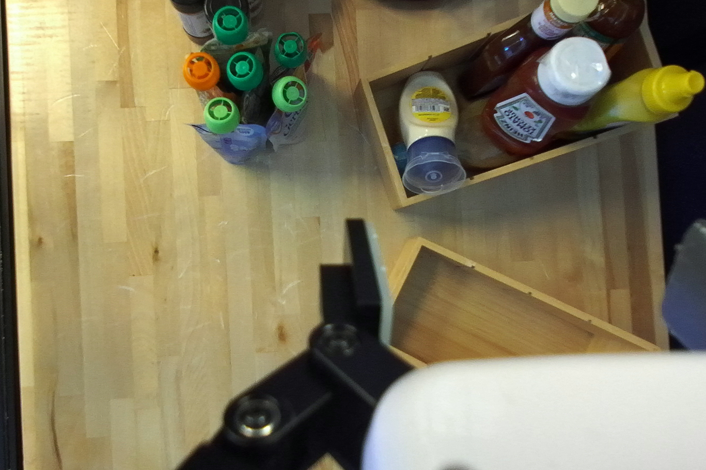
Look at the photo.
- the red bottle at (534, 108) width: 7.0cm
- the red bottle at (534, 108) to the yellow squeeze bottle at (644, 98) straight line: 9.0cm
